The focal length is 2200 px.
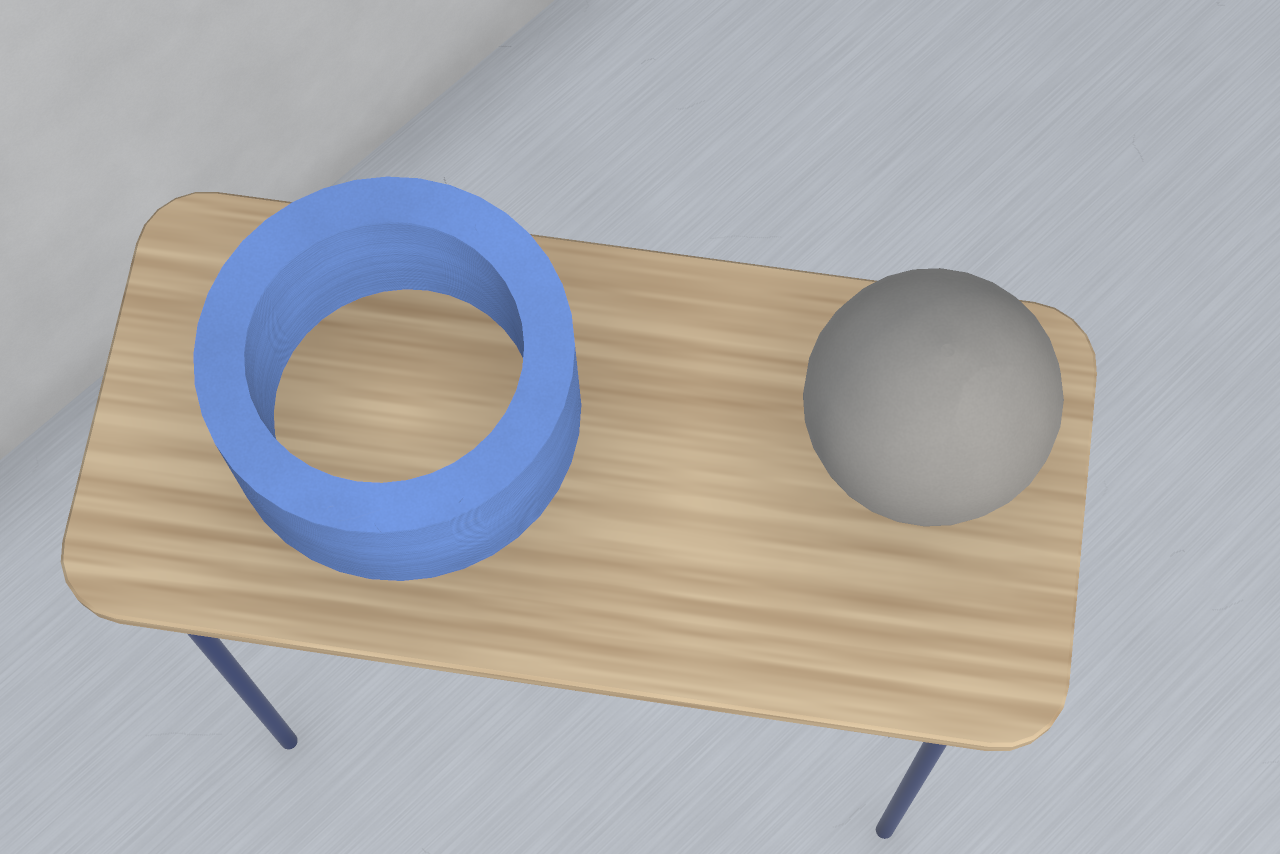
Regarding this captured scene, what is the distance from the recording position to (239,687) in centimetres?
74.7

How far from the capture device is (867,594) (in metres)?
0.622

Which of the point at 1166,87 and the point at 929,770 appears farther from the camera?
the point at 1166,87

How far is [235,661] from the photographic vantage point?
72.7 cm

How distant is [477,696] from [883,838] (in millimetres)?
165

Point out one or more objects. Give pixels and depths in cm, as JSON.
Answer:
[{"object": "ball", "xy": [933, 397], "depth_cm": 56.9}]

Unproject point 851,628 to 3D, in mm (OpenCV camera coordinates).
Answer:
(59, 57, 619)

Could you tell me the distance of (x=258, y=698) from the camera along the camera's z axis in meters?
0.770

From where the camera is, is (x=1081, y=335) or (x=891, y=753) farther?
(x=891, y=753)

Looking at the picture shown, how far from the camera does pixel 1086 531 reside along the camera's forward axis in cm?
87.4

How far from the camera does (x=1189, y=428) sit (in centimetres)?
88.8

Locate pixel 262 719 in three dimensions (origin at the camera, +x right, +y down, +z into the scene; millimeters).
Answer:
(-136, 106, 796)

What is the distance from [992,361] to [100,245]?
1.277 feet

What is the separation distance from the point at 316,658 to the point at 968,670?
12.95 inches

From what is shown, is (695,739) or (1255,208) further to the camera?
(1255,208)

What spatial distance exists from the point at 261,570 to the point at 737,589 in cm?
13.5

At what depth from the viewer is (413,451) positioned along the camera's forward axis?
0.638m

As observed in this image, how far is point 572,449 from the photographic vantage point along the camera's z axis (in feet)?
2.072
